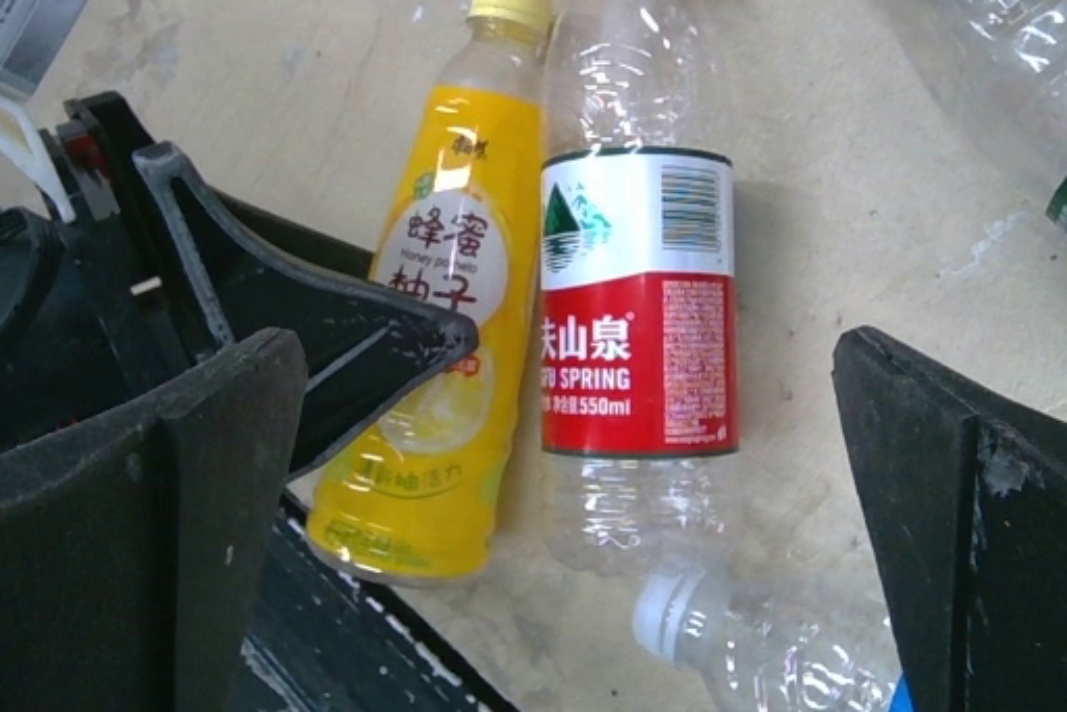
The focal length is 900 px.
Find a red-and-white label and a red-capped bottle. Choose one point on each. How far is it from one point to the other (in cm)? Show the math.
Red-and-white label: at (635, 205), depth ≈ 26.5 cm
Red-capped bottle: at (635, 111), depth ≈ 27.2 cm
Gap in the image plane ≈ 2.9 cm
Depth gap = 27.2 − 26.5 = 0.7 cm
Distance = √(gap in the image plane² + depth gap²) = √(2.9² + 0.7²) = 3.0 cm
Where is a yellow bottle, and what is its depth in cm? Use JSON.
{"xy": [402, 517], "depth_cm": 29.6}
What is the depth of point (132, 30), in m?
0.53
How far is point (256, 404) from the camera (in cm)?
12.8
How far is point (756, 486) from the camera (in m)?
0.30
